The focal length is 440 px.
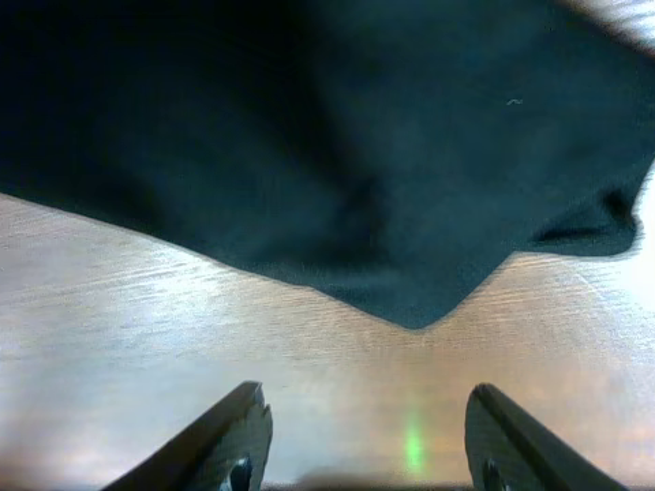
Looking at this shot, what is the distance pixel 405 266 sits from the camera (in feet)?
0.47

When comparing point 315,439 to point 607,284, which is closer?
point 607,284

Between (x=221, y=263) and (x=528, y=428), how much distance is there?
124mm

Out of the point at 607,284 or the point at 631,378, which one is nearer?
the point at 607,284

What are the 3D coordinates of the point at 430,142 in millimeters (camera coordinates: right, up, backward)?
(27, 27, -115)

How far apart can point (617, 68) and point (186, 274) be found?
6.03 inches

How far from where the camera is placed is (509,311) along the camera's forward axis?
0.16 metres

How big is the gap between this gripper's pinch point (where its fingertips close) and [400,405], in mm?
137

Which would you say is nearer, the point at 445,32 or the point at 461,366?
the point at 445,32

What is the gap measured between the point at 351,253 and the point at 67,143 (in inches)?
3.54

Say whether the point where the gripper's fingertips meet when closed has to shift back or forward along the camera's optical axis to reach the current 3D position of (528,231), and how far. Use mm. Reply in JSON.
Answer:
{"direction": "forward", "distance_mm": 32}

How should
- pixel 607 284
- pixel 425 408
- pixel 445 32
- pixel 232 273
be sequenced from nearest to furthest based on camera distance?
pixel 445 32 → pixel 607 284 → pixel 232 273 → pixel 425 408

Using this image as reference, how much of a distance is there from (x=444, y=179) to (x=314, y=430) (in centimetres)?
18.8

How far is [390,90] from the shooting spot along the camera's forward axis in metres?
0.11

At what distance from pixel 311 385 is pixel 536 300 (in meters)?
0.12

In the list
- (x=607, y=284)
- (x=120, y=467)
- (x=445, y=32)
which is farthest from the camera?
(x=120, y=467)

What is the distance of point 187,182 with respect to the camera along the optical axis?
0.14 m

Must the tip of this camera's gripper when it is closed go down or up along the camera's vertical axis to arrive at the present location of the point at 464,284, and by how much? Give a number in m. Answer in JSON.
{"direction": "up", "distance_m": 0.021}

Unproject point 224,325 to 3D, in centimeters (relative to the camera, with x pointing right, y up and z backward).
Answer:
(-4.4, -3.4, -19.5)

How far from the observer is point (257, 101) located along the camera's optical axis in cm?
11.6

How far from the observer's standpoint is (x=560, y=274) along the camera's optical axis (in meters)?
0.14

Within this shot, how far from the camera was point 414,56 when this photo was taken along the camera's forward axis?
102 millimetres

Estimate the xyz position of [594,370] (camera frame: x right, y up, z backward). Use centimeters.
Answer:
(11.1, -5.2, -17.5)

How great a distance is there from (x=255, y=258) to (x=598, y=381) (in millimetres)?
153

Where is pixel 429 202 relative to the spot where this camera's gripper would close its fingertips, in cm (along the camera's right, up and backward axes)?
(2.1, 4.7, -3.1)

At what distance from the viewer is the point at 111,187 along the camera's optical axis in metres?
0.14

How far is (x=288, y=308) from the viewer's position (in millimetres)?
180
